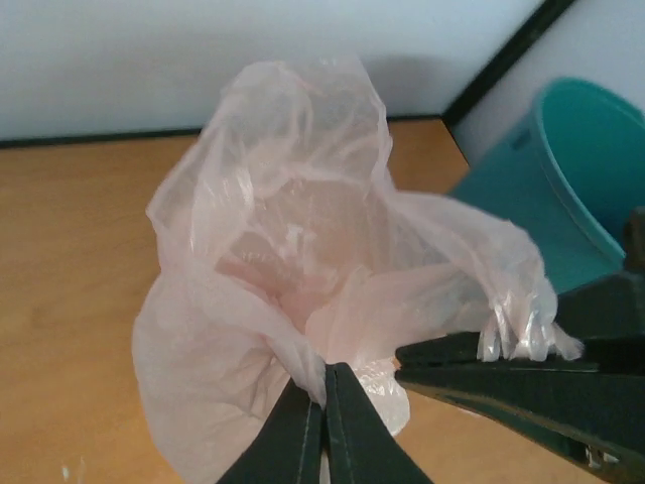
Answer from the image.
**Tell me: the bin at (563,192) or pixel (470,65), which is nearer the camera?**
the bin at (563,192)

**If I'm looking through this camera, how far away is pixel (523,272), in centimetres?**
11.3 centimetres

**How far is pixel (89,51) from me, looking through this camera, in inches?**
15.7 inches

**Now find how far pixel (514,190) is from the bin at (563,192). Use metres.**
0.052 metres

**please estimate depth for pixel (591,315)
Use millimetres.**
103 millimetres

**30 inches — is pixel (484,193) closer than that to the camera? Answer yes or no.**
yes

